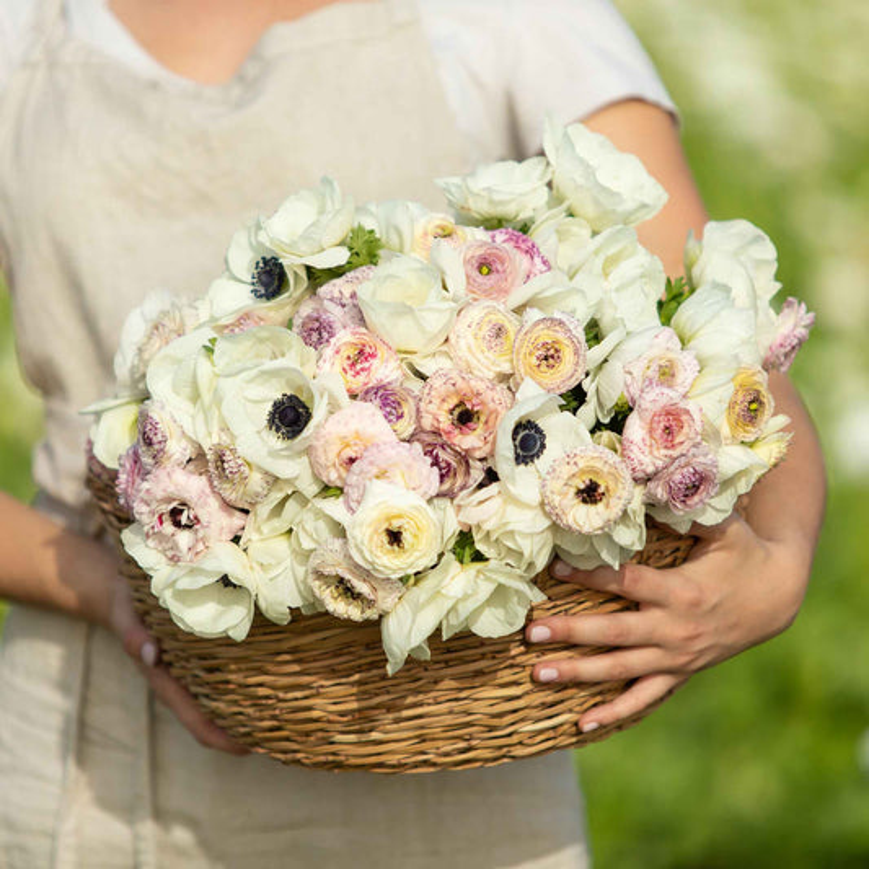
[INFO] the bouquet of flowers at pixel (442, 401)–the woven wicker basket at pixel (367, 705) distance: 19 centimeters
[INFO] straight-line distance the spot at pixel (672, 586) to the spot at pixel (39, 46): 61 centimeters
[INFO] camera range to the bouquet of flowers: 98 centimeters
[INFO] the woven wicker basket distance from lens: 106 centimeters
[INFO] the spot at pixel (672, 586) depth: 109 centimeters
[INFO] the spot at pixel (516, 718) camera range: 107 centimeters
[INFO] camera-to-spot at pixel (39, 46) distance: 133 centimeters
